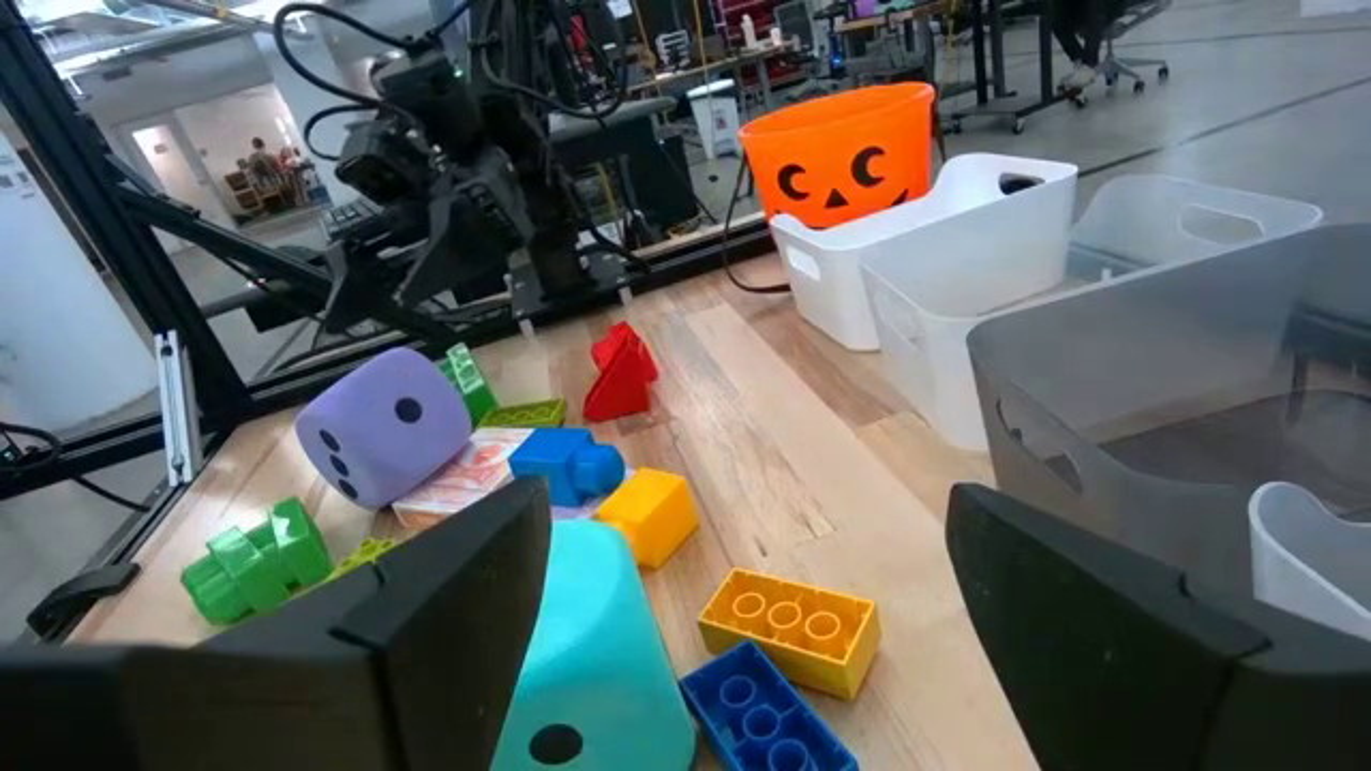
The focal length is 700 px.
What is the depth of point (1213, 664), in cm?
6.0
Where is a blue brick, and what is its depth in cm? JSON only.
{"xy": [763, 729], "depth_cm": 23.4}
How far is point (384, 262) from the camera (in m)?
0.539
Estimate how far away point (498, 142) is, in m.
0.599
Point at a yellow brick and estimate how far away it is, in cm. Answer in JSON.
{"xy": [650, 506], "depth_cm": 34.5}
